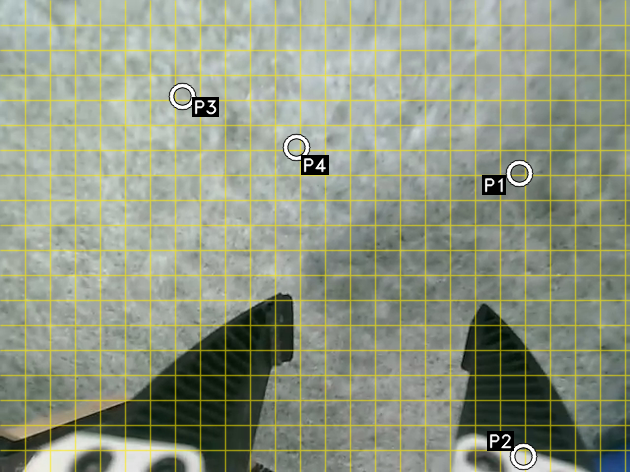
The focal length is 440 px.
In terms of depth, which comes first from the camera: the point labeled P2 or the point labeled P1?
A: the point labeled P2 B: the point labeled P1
A
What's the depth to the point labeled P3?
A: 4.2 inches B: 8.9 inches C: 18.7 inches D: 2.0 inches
A
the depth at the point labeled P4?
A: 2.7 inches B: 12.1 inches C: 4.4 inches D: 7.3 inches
C
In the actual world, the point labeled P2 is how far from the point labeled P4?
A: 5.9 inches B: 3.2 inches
B
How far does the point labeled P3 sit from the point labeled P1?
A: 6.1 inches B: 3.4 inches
B
